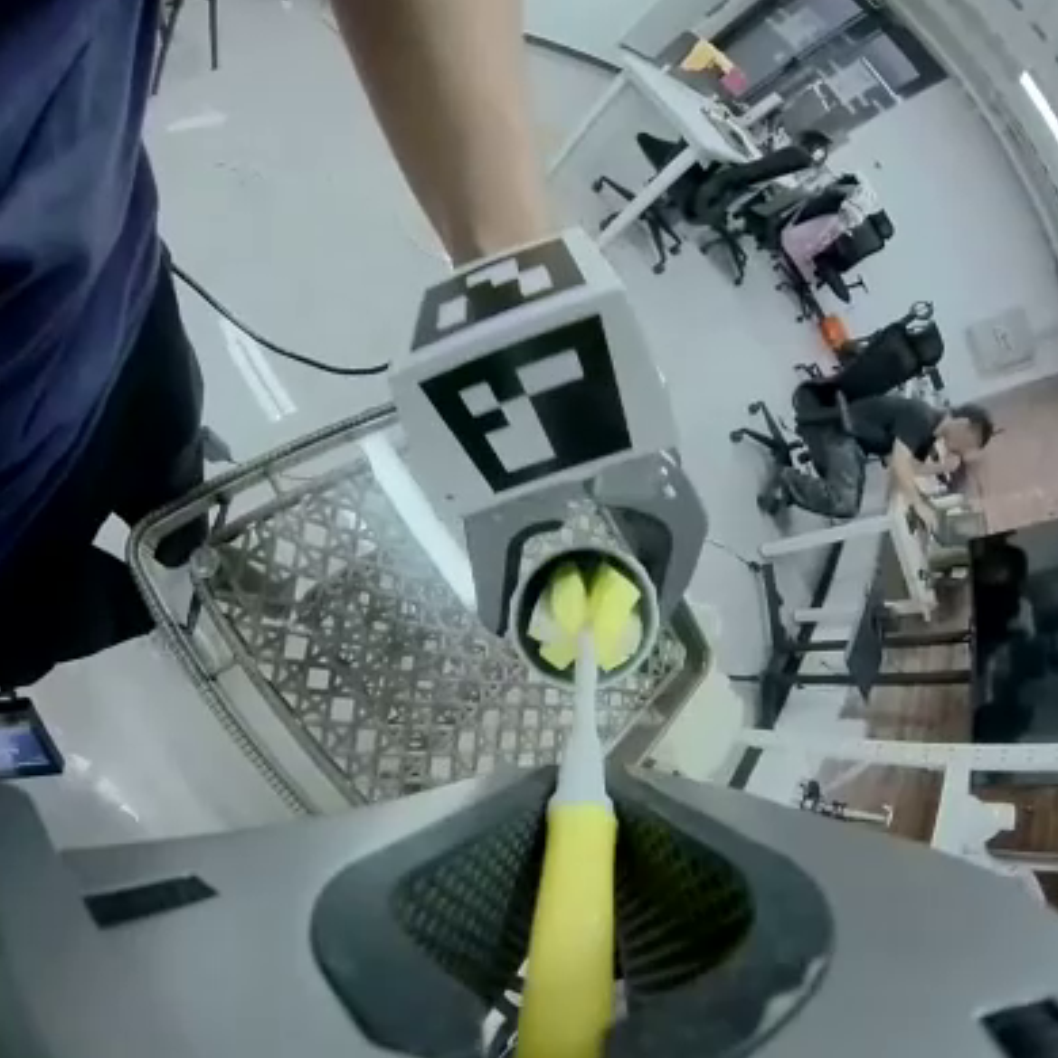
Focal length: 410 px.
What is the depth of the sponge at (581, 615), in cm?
21.5
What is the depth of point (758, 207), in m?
2.094
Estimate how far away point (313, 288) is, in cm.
110.5
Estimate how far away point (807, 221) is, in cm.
206.4
